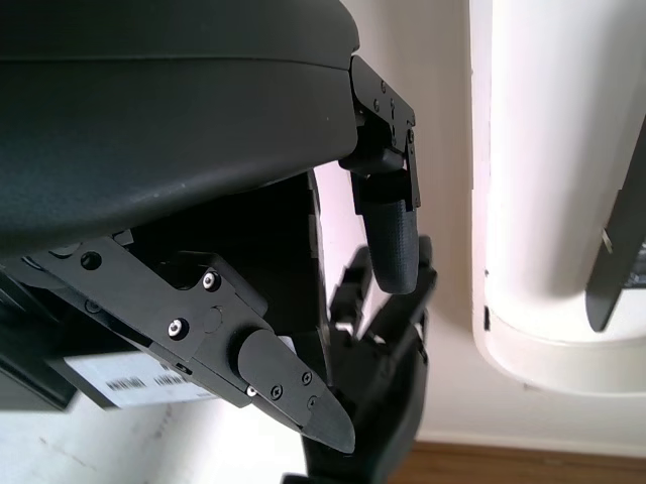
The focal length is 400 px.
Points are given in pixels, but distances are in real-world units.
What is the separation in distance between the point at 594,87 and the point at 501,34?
0.683 feet

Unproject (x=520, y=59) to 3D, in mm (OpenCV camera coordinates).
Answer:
(332, -300, 659)

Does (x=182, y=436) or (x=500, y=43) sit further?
(x=500, y=43)

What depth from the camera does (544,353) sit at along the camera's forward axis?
1431mm

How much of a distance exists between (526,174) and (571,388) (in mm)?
971

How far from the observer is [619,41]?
635 mm

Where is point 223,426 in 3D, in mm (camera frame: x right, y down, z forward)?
(-84, 158, 333)

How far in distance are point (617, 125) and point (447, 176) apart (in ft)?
1.08

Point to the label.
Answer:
(120, 377)

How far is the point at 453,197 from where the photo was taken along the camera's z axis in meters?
0.82

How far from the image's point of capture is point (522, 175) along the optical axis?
83.1 cm

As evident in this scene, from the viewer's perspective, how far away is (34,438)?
0.579 ft

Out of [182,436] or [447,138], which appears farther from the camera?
[447,138]

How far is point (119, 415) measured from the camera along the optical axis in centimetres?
22.4

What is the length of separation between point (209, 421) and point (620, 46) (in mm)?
806

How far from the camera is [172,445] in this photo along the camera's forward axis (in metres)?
0.27

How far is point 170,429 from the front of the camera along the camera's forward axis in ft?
0.87

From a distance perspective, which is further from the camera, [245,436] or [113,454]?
[245,436]
